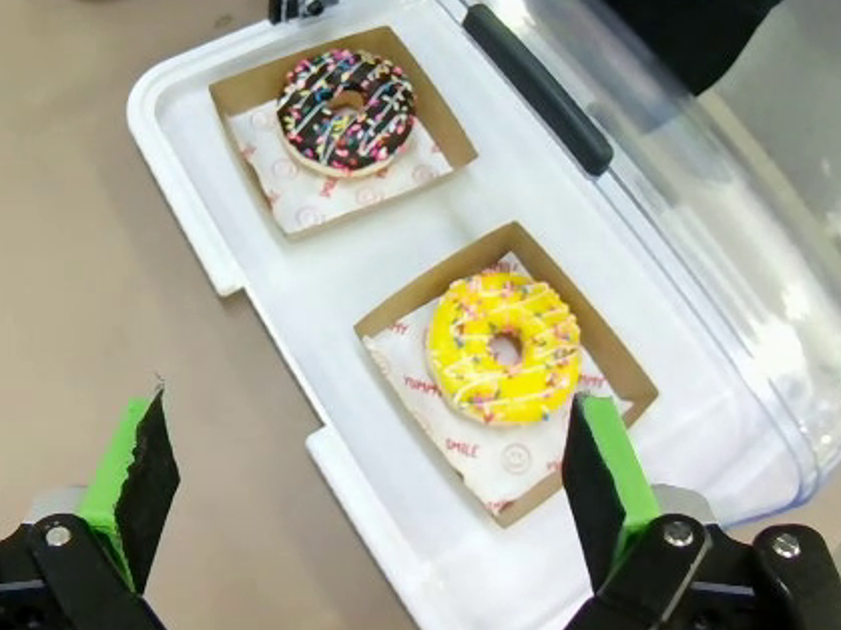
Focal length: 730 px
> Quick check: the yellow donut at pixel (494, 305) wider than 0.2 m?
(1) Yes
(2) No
2
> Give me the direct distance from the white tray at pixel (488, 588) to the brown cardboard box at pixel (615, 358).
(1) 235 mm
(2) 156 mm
2
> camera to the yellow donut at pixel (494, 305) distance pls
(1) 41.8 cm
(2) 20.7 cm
1
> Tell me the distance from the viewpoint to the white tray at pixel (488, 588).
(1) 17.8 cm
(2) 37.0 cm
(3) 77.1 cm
2
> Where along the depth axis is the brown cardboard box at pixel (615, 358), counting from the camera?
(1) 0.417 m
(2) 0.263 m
1
